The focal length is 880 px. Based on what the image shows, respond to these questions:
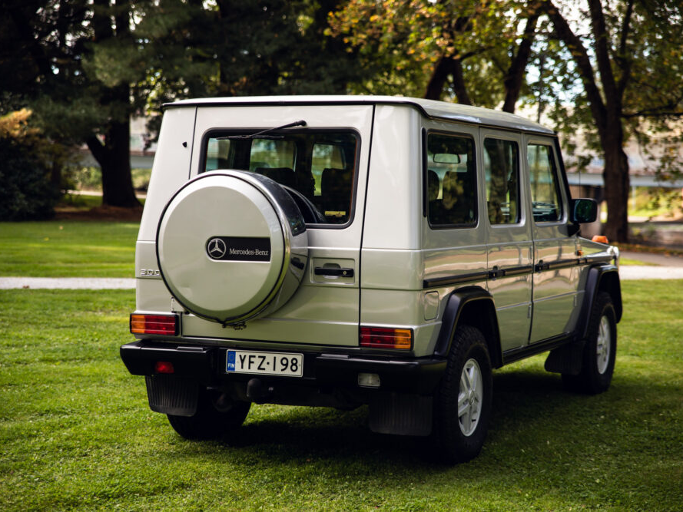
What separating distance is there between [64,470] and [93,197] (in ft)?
150

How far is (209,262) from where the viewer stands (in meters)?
4.65

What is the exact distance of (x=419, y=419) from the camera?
189 inches

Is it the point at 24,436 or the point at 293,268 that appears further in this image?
the point at 24,436

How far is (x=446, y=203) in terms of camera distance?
5.12 metres

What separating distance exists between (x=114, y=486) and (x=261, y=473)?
81cm

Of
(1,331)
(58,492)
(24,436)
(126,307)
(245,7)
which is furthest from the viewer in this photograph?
(245,7)

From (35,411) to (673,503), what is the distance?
4.21 m

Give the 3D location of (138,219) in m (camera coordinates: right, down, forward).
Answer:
(-7.92, -1.44, 34.19)

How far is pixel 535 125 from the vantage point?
6.40m

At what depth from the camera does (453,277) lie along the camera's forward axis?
198 inches

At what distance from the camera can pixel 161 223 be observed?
476 centimetres

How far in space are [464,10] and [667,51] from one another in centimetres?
749

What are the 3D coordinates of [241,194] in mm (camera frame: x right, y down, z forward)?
(-522, -321, 4580)

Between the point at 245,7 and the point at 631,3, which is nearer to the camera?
the point at 631,3

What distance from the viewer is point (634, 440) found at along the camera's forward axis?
5.84 meters

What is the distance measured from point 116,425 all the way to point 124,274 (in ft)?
32.0

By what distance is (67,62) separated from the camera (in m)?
31.5

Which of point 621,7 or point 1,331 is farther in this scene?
point 621,7

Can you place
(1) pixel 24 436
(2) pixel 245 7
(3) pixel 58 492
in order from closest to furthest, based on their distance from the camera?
(3) pixel 58 492, (1) pixel 24 436, (2) pixel 245 7

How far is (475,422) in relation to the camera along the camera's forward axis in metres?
5.35

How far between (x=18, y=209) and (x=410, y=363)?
93.3ft

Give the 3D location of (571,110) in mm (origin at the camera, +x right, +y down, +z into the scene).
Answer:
(7646, -4859, 29202)
